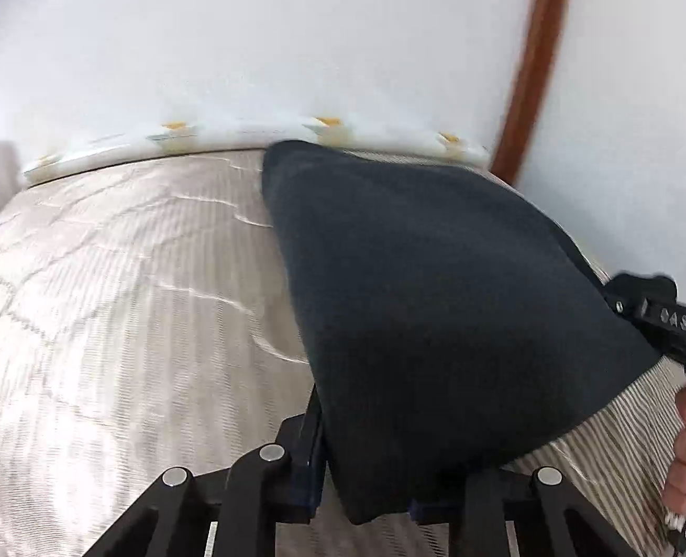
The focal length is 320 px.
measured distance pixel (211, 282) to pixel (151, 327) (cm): 5.8
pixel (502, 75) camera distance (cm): 52.8
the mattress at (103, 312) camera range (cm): 18.1
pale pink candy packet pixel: not in view
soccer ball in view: no
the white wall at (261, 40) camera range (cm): 38.1
